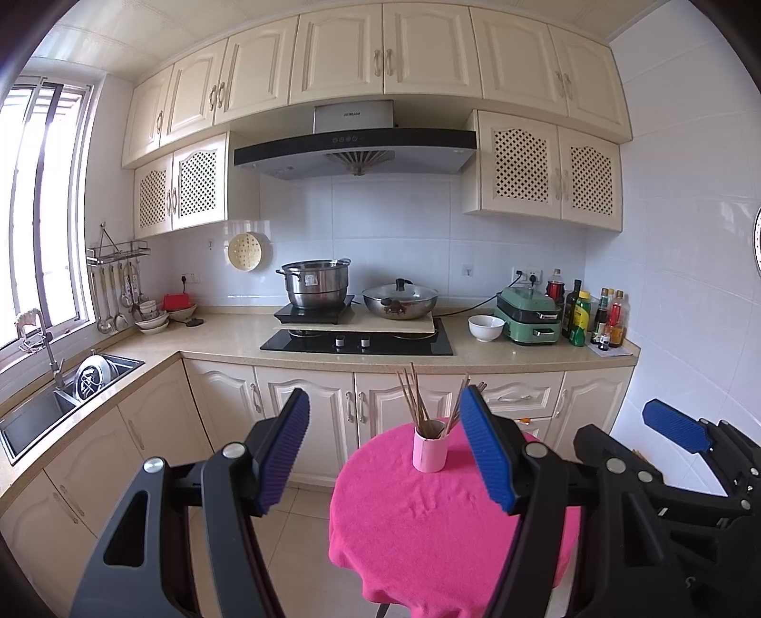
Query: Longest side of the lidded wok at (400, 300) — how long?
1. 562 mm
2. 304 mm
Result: 2.
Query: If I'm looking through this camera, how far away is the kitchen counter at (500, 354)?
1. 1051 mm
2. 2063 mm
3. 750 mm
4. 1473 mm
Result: 1.
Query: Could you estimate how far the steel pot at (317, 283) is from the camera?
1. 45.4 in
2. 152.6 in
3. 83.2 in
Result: 1.
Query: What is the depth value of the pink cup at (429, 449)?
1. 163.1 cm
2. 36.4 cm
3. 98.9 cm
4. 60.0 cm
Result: 4.
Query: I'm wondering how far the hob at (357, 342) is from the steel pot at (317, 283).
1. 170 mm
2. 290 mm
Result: 2.
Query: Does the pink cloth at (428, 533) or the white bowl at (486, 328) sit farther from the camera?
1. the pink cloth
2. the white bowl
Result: 2.
